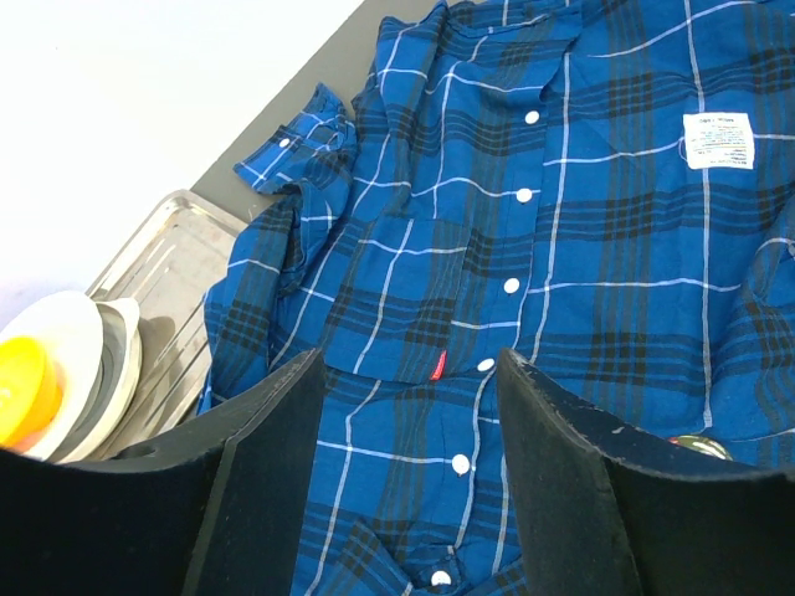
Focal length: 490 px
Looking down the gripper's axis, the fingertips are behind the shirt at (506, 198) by 25.7 centimeters.
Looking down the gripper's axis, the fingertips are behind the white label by 24.2 centimeters.
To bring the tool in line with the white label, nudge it right.
